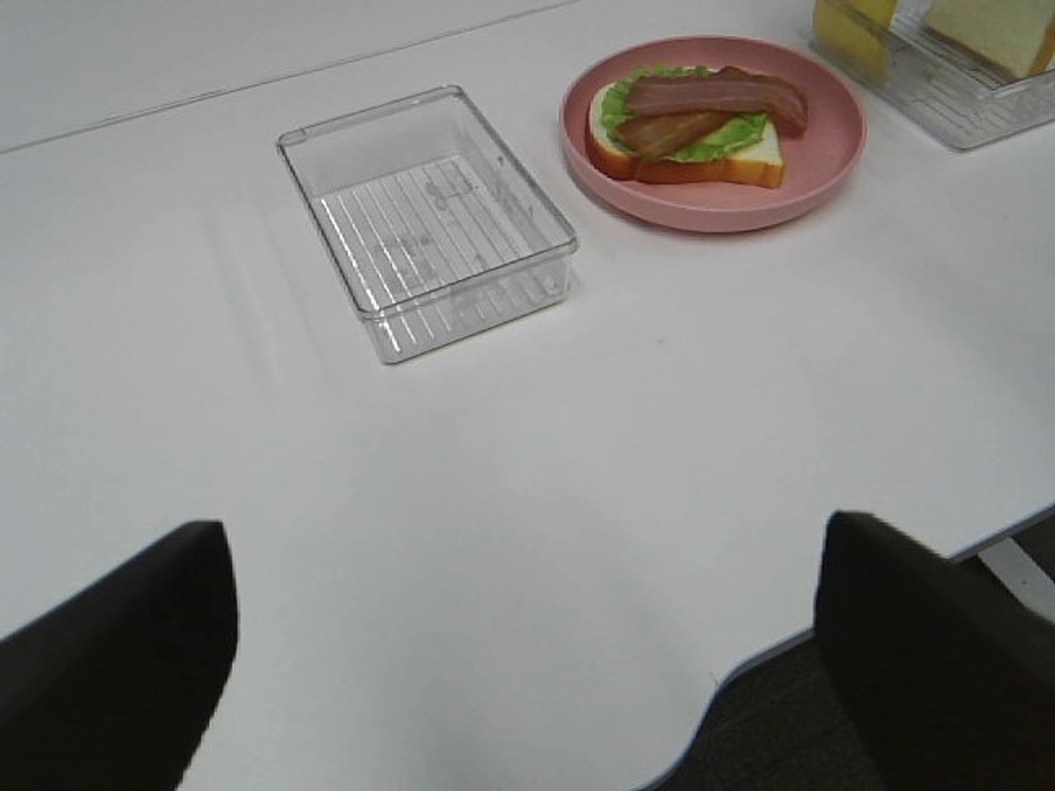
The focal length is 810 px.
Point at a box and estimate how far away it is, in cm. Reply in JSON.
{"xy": [449, 246], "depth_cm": 53.8}
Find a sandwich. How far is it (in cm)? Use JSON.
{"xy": [679, 124], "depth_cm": 55.3}
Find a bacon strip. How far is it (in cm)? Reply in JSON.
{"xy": [731, 91], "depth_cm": 56.7}
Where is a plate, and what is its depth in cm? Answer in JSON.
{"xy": [821, 157], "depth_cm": 57.0}
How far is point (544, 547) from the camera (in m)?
0.39
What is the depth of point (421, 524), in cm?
40.3
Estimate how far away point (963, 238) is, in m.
0.52
